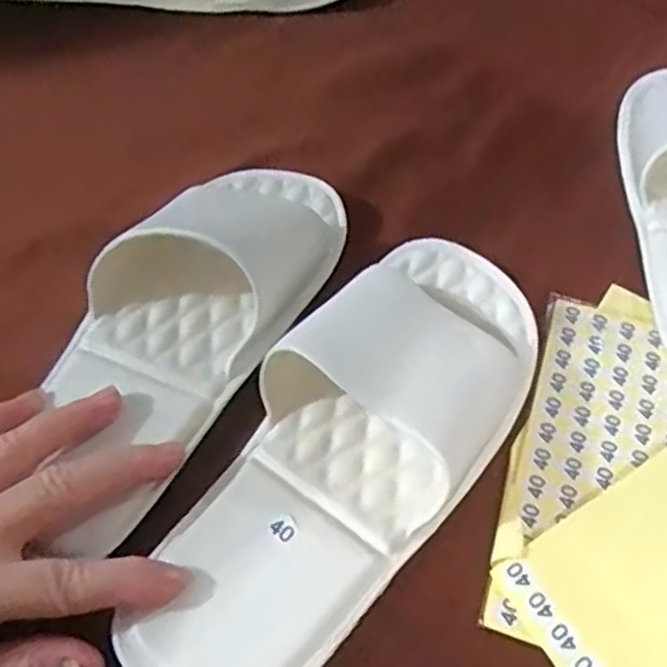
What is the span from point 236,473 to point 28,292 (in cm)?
18.5

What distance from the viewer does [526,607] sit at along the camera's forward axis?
292 millimetres

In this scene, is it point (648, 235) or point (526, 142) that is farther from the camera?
point (526, 142)

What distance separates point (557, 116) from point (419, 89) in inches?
3.70

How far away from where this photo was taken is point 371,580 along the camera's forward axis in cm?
29.4

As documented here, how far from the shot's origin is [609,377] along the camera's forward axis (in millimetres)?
352

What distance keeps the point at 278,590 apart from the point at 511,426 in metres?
0.125

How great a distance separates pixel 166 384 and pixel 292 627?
12.1cm

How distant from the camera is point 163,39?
0.496 meters

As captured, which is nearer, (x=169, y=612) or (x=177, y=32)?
(x=169, y=612)

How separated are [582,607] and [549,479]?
5.6cm

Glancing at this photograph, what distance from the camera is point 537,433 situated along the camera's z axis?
1.106 feet

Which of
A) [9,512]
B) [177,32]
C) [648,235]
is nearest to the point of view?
[9,512]

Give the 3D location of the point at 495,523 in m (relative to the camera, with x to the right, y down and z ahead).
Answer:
(0.069, 0.081, 0.313)

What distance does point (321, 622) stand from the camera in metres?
0.280

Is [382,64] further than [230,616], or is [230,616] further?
[382,64]

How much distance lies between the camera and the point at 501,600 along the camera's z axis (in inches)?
11.57

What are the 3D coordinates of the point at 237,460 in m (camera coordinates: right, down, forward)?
(-0.042, 0.056, 0.325)

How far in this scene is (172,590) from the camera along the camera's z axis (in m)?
0.281

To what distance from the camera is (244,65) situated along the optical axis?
50.5cm

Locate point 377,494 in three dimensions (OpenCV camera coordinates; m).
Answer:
(0.019, 0.068, 0.311)

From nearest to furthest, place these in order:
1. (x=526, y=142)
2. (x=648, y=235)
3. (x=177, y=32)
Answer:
1. (x=648, y=235)
2. (x=526, y=142)
3. (x=177, y=32)

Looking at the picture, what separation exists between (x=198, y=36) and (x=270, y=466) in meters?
0.327
